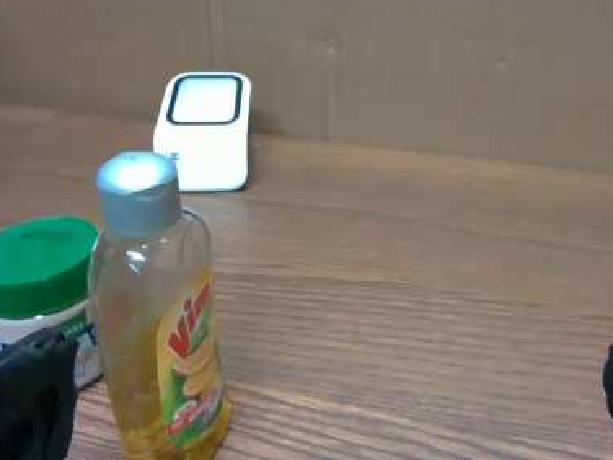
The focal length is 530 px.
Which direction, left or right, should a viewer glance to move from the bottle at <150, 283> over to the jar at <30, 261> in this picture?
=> left
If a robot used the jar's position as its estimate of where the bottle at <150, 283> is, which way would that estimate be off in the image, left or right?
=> left
